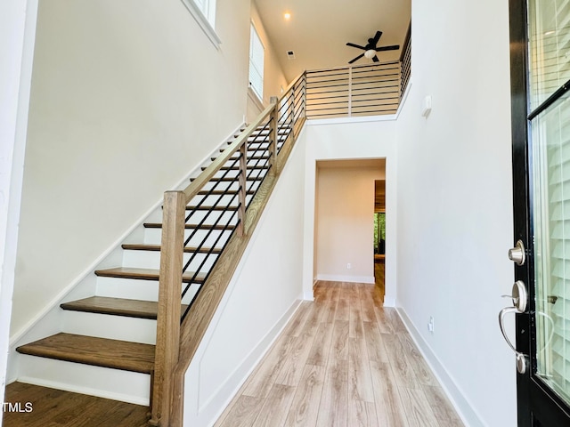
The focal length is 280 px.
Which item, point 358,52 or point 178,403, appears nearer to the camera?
point 178,403

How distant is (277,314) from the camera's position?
9.45 ft

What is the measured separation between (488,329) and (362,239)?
4.59 m

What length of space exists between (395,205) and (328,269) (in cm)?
242

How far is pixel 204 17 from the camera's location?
3.49 meters

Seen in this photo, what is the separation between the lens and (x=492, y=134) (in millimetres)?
1366

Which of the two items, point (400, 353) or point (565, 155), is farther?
point (400, 353)

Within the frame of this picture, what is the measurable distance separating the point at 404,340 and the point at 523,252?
2370mm

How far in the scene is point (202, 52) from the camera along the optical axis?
3549 millimetres

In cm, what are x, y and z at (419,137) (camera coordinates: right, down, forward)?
(133, -75, 279)

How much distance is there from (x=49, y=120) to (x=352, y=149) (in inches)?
144

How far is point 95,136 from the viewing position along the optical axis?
2068 millimetres

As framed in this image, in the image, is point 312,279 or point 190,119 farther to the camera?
point 312,279

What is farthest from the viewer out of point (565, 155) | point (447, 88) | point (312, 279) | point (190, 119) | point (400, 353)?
point (312, 279)

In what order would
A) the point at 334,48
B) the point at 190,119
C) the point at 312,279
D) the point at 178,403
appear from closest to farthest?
the point at 178,403
the point at 190,119
the point at 312,279
the point at 334,48

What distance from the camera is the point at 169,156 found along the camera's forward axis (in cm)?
291

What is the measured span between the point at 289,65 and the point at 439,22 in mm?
5773

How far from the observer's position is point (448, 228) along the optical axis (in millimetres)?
1949

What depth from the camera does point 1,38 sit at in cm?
42

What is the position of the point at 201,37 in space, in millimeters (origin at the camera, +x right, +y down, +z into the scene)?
(-1029, -2174, 3508)

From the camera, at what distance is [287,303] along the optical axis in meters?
3.33

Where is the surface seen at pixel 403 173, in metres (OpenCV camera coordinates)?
(1.53, -0.52, 3.65)

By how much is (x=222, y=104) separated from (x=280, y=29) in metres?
3.11
